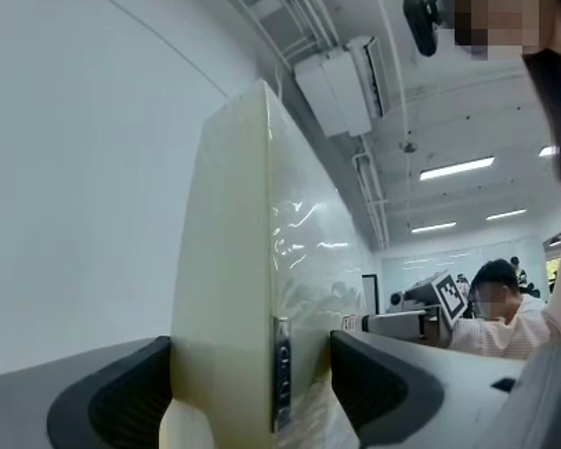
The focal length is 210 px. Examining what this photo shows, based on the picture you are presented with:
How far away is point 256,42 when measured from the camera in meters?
1.405

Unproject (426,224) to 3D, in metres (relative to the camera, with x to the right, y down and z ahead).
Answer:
(4.099, -0.031, 5.339)

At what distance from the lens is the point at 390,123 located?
2.955m

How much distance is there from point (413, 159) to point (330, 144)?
1.918 m

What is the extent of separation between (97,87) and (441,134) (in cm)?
440.9

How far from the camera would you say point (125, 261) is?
0.462m

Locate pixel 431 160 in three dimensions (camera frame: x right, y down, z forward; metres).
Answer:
(3.029, -1.275, 3.684)

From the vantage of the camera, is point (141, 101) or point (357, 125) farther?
point (357, 125)

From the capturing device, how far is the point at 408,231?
18.724ft

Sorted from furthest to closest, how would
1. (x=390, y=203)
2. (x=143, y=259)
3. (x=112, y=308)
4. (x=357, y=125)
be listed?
(x=390, y=203), (x=357, y=125), (x=143, y=259), (x=112, y=308)

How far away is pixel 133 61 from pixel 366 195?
3.269 m

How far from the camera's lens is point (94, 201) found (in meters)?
0.410

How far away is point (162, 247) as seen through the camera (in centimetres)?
57.5

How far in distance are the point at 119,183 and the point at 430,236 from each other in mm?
6874

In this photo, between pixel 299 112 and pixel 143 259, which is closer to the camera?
pixel 143 259

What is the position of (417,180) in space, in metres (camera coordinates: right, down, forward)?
(3.113, -1.009, 4.318)

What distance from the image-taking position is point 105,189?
0.439m

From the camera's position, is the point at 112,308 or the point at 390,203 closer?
the point at 112,308

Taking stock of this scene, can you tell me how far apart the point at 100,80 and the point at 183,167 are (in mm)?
400

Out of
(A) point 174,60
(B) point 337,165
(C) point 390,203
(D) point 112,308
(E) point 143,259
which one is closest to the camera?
(D) point 112,308

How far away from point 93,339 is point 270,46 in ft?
6.891

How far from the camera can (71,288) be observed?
0.327 metres

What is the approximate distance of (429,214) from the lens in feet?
17.704
